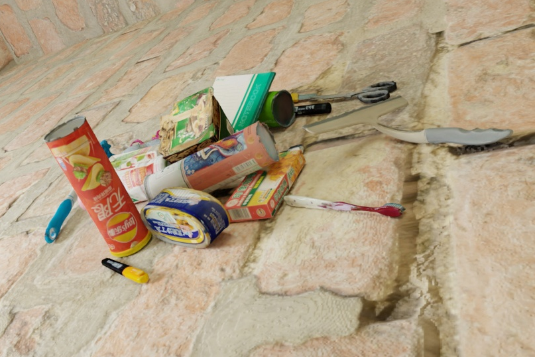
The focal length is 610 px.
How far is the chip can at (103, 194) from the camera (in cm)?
91.6
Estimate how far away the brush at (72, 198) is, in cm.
119.7
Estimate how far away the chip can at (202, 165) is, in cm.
95.6
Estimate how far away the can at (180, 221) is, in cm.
88.2
